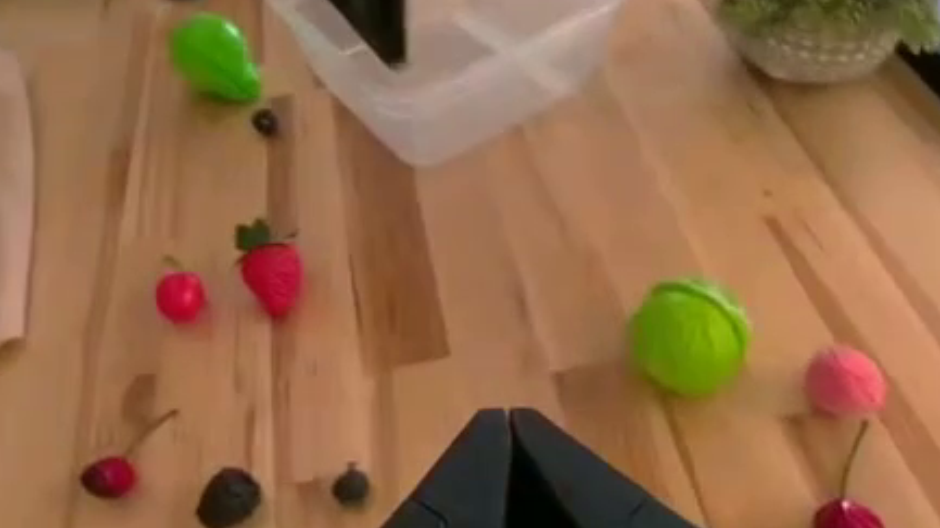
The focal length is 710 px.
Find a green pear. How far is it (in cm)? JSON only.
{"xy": [211, 55], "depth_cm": 44.6}
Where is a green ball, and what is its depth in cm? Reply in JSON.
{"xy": [691, 337], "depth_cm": 29.6}
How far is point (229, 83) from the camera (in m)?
0.455
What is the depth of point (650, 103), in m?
0.439
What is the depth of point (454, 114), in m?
0.388
